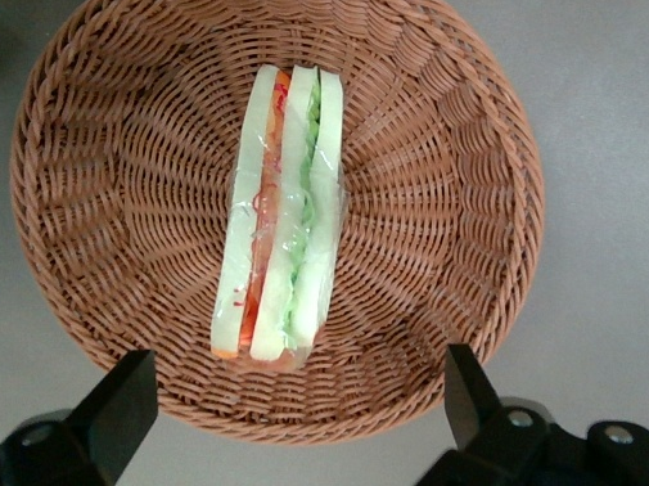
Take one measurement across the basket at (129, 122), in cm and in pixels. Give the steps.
True size ≈ 28.6 cm
Edge pixels: (57, 34), (499, 343)
Size in pixels = √((499 − 57)² + (343 − 34)²) = 539 px
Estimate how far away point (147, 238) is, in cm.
32.2
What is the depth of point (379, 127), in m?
0.291
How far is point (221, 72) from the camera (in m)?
0.289
